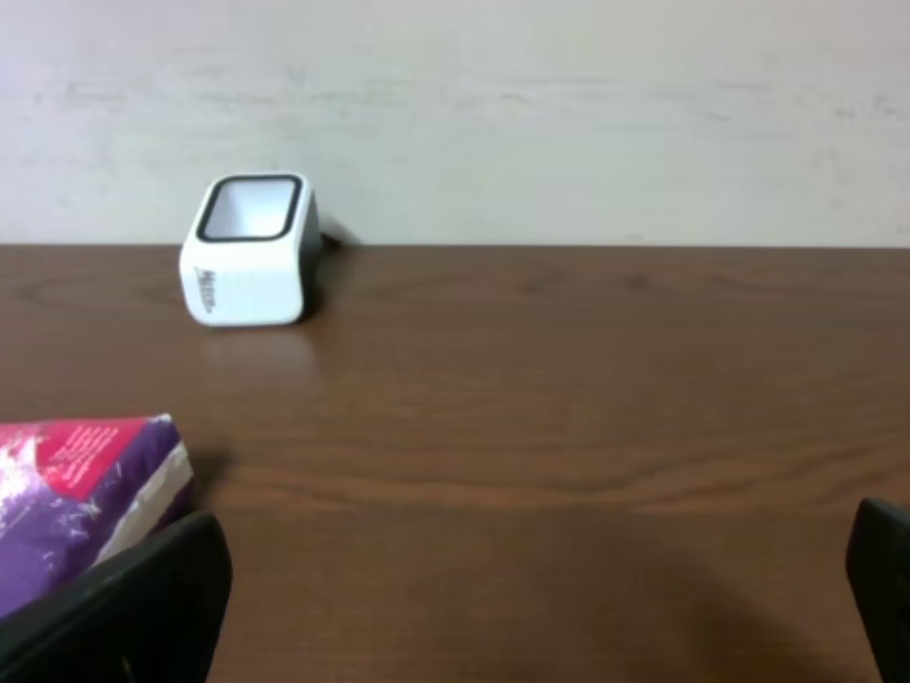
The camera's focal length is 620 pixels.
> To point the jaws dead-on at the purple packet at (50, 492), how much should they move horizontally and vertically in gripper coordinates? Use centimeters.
19.6 left, then 8.9 down
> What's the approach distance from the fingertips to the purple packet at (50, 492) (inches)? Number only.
5.0
